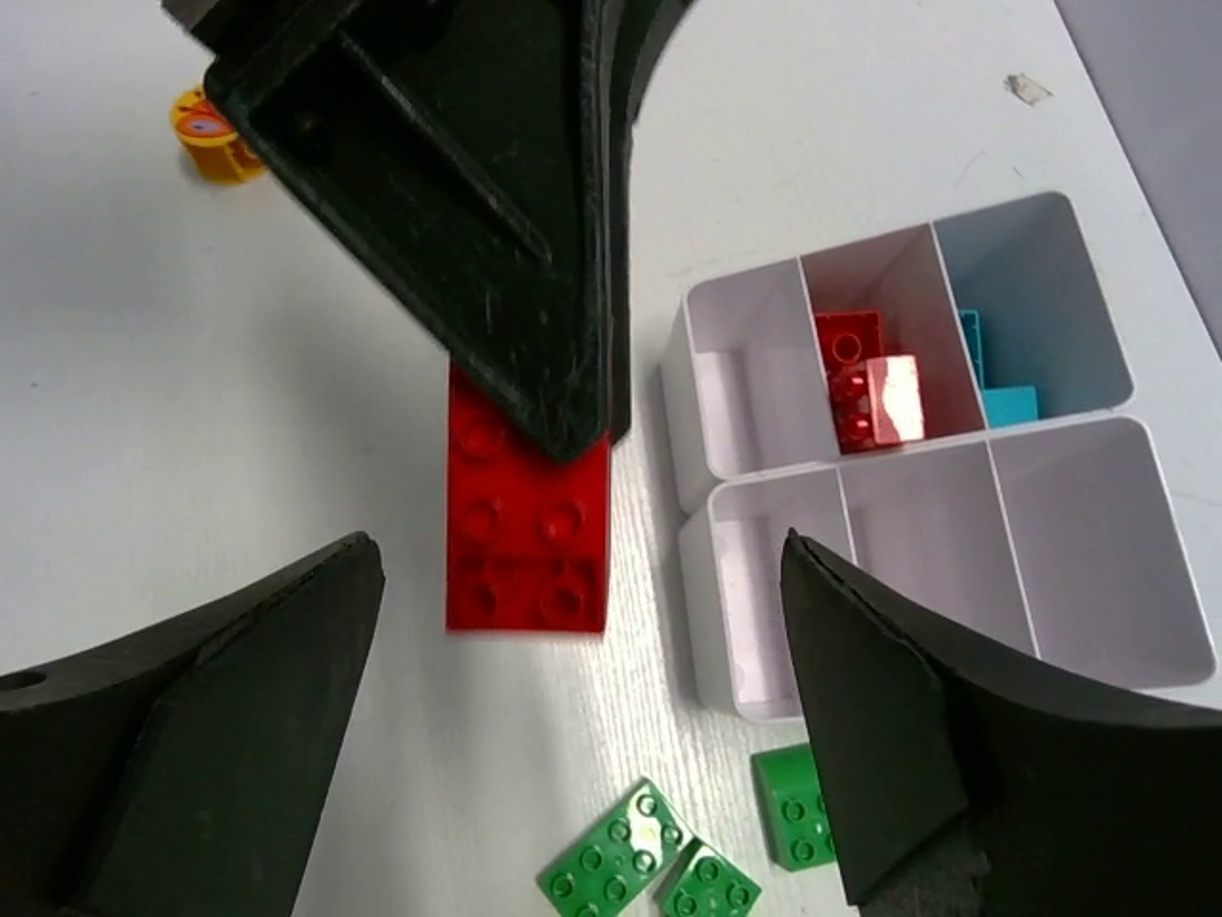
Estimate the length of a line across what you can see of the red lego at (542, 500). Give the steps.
Real size ~ 3.1 cm
Edges: (447, 498), (607, 502)
Size in the image = sqrt((607 - 447)**2 + (502 - 498)**2) = 160 px
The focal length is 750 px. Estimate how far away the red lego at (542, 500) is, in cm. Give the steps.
Distance = focal length * real size / size in the image = 750 * 3.1 / 160 = 14.5 cm
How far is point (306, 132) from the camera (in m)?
0.12
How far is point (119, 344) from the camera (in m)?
0.37
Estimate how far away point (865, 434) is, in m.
0.27
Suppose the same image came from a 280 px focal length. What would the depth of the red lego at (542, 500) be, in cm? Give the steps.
Distance = focal length * real size / size in the image = 280 * 3.1 / 160 = 5.4 cm
